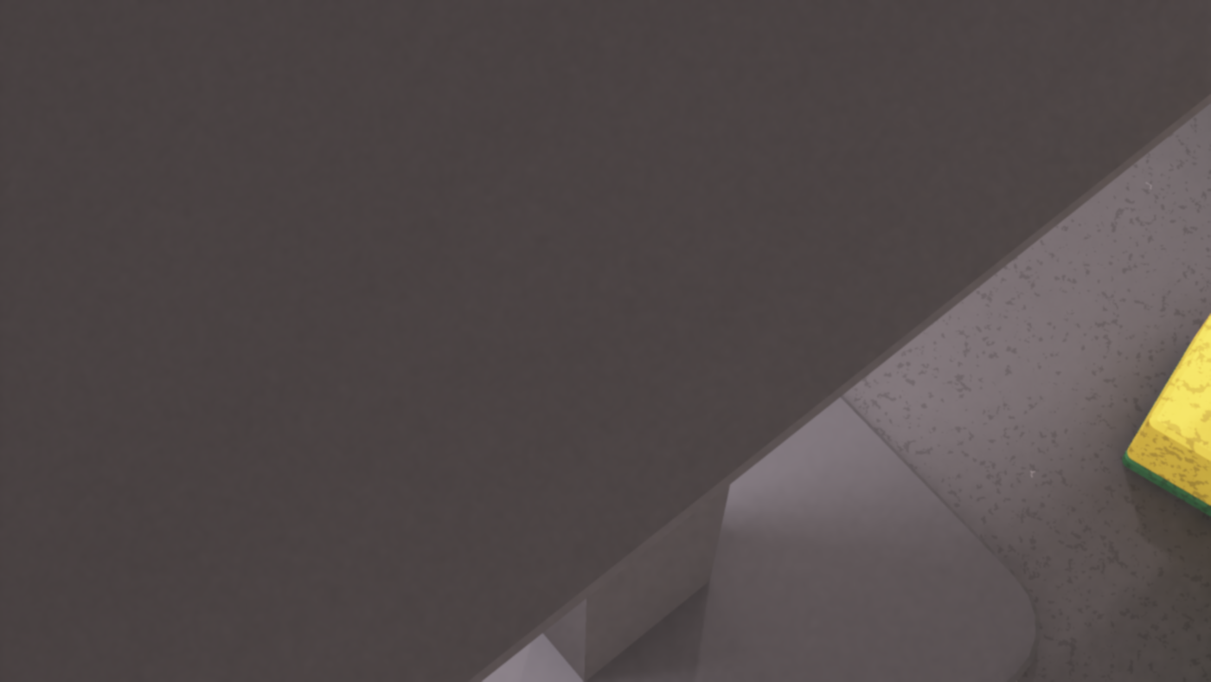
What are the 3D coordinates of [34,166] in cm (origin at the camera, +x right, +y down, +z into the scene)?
(-6.0, -1.8, 19.2)

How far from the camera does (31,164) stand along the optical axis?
0.629 feet

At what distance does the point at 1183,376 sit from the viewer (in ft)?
2.046

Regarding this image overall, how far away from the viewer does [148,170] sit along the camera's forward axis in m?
0.207

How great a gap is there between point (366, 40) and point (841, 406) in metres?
0.447

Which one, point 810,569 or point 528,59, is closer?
point 528,59

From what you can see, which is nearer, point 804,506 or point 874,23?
point 874,23

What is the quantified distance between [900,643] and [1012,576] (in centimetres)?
4.6

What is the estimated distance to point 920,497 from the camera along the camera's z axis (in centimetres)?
63.2

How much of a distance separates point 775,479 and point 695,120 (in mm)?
347

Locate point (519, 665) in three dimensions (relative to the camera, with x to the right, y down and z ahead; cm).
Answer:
(-2.8, 10.7, 60.3)

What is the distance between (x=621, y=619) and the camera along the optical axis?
571mm

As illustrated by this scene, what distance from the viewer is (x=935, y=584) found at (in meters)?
0.618

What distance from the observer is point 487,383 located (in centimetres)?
32.3

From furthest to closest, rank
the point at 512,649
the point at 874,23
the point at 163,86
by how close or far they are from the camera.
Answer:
the point at 512,649 > the point at 874,23 > the point at 163,86

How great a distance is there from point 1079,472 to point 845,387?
7.00 inches

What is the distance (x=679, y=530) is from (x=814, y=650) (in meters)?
0.096

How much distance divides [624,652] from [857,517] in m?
0.093

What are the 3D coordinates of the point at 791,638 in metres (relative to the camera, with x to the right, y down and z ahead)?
(0.062, 0.099, 0.609)

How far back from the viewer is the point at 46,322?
0.215 m

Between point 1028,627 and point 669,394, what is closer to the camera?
point 669,394

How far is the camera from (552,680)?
601mm

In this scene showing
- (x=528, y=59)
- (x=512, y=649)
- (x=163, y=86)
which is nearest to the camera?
(x=163, y=86)
